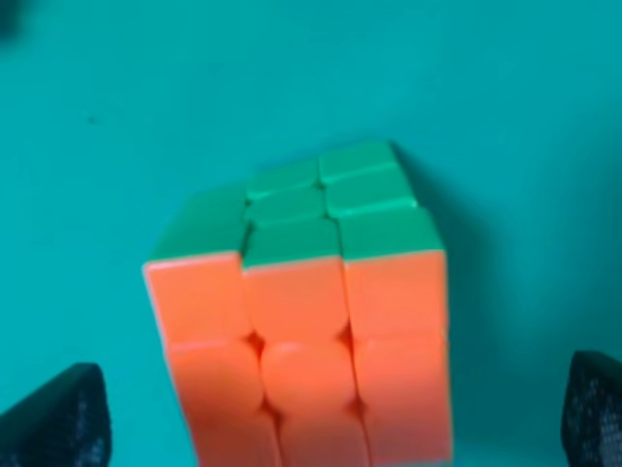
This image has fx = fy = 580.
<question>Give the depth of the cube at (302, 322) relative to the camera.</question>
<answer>It's about 10.8cm away.</answer>
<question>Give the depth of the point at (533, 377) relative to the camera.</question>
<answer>It's about 18.1cm away.</answer>
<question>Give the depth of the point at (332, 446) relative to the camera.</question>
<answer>It's about 12.1cm away.</answer>
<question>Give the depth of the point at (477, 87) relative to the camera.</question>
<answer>It's about 14.5cm away.</answer>
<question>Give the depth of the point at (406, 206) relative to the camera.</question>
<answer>It's about 11.6cm away.</answer>
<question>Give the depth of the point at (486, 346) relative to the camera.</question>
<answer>It's about 17.7cm away.</answer>
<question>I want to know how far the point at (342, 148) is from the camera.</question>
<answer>Estimated at 15.1cm.</answer>
